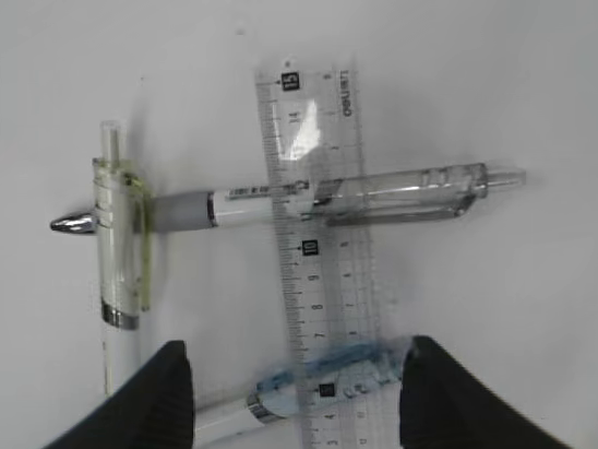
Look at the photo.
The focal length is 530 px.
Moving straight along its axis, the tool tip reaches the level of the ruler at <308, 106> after 7 cm.
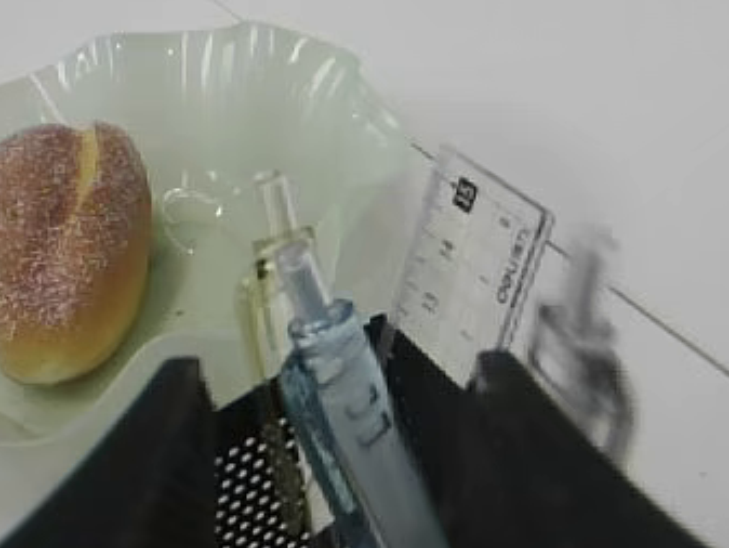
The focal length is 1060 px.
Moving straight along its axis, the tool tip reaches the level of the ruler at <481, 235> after 5 cm.
